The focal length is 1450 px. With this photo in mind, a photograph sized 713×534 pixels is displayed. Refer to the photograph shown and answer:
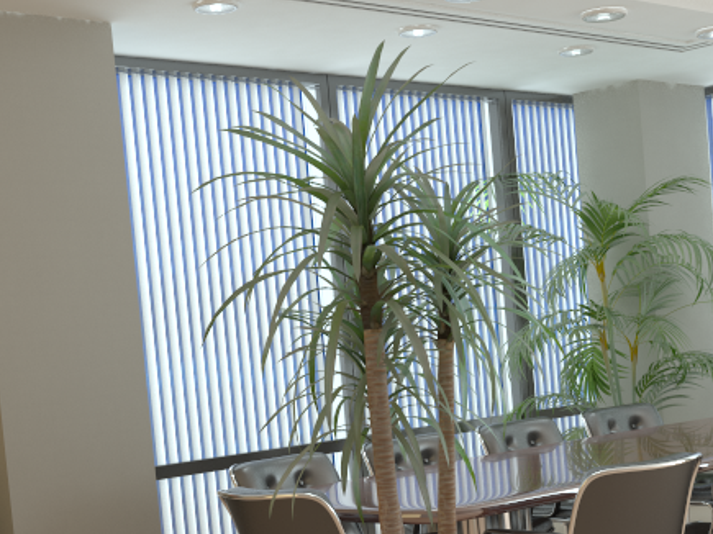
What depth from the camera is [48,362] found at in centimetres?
699

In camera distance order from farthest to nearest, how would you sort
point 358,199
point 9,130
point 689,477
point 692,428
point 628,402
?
point 628,402, point 692,428, point 9,130, point 689,477, point 358,199

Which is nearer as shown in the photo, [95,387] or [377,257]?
[377,257]

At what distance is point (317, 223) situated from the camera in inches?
362

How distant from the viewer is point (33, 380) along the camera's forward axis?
6.93 m

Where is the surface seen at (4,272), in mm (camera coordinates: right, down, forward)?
(-1623, 39, 6889)

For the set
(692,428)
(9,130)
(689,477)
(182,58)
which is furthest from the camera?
(182,58)

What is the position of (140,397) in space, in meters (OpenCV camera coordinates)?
(-1.07, 0.66, 7.29)

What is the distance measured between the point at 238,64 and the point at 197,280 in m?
1.28

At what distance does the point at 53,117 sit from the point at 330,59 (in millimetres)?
2106

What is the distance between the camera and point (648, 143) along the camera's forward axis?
10.2m

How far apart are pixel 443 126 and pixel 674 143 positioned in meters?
1.76

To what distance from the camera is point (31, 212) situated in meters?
7.02

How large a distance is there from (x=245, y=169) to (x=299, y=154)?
5.67 meters

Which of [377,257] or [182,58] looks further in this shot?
[182,58]

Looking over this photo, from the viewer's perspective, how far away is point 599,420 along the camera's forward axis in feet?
27.7

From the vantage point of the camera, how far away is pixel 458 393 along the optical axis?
9843mm

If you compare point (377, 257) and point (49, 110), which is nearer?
point (377, 257)

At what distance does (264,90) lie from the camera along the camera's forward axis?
8.98 m

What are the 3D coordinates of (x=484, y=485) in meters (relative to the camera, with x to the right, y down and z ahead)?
(0.52, 0.89, 5.84)

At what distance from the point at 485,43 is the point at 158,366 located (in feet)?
8.73

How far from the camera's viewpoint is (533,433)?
814 cm

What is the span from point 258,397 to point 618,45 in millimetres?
3036
